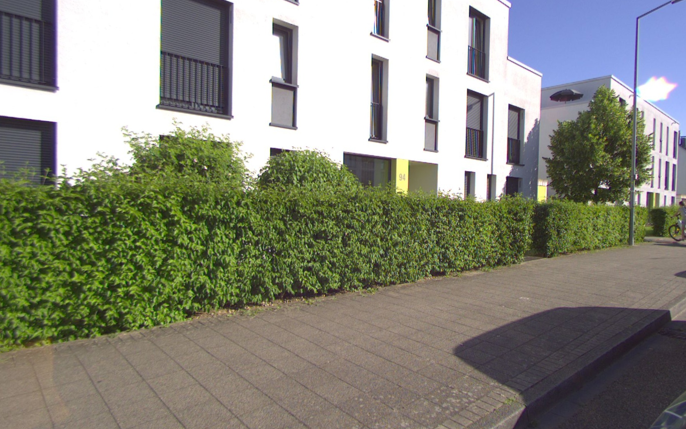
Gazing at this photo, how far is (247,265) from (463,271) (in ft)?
16.0

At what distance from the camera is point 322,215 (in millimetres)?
5831

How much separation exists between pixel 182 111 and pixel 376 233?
4593 millimetres

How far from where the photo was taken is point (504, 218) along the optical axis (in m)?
8.96

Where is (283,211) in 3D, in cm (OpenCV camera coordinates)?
(-78, -4, 536)

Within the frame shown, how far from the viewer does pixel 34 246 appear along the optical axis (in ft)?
12.1

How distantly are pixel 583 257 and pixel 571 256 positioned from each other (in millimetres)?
293

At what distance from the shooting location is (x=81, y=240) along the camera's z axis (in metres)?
3.93

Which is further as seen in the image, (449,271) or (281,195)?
(449,271)

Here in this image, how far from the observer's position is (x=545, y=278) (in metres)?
7.51

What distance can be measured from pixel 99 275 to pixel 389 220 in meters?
4.09

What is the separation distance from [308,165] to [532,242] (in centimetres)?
747

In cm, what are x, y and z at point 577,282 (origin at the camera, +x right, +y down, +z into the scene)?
(427, 119, 730)

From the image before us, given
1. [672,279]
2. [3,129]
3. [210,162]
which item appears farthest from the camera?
[672,279]

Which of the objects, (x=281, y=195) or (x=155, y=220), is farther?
(x=281, y=195)

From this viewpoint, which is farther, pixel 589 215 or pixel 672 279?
pixel 589 215

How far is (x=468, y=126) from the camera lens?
14563mm

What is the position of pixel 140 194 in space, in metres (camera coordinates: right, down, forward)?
(-2.07, -0.20, 4.19)

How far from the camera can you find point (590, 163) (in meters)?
16.2

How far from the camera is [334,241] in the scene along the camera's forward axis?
5880 mm

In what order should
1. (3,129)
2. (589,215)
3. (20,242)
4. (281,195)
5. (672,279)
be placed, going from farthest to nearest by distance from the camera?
(589,215), (672,279), (3,129), (281,195), (20,242)

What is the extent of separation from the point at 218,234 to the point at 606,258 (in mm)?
10328

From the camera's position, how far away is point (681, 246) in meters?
14.2
